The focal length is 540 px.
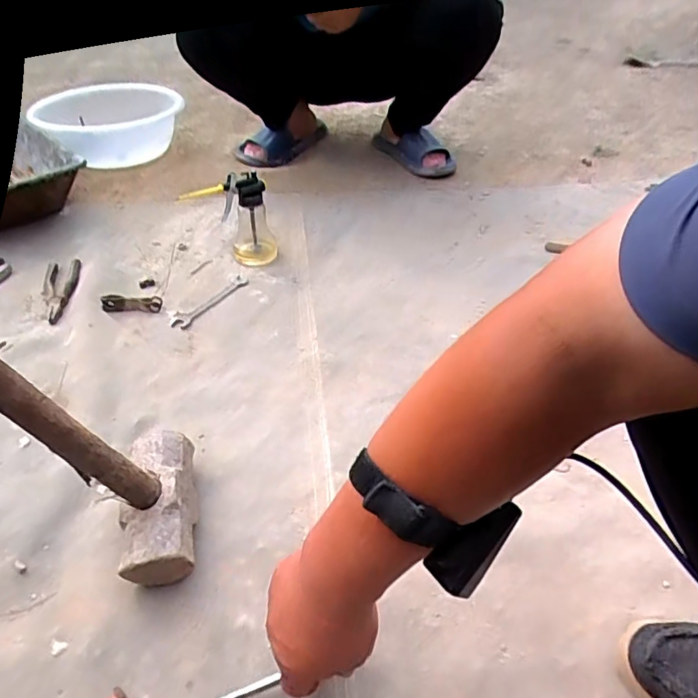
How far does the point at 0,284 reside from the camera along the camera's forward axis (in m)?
0.890

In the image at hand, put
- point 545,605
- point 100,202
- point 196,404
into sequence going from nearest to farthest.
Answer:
point 545,605 → point 196,404 → point 100,202

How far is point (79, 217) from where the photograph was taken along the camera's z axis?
3.516ft

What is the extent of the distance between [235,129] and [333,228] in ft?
1.919

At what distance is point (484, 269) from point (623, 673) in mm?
627

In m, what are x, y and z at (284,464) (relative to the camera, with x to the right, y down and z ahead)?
(-0.077, 0.137, 0.640)

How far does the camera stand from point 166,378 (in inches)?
29.62

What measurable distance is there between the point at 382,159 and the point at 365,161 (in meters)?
0.040

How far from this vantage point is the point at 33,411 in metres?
0.403

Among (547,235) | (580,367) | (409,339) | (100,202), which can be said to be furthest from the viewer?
(100,202)

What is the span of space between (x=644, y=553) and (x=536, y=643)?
0.531ft

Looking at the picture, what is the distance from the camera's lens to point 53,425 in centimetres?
41.9

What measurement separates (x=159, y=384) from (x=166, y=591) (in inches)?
11.84

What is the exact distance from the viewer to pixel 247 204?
92.2 cm

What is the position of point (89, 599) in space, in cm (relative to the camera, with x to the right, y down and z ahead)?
(-24.8, 24.1, 51.8)

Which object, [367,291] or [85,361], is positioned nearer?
[85,361]

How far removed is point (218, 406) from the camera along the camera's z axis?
70.6 centimetres

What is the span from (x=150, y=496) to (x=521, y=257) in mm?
732

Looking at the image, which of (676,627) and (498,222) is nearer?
(676,627)

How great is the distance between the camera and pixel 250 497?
607 mm

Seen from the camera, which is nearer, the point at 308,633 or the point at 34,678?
the point at 308,633

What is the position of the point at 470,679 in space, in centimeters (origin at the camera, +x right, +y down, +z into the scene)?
(10.8, 29.5, 48.1)

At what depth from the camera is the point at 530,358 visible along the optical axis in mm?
248
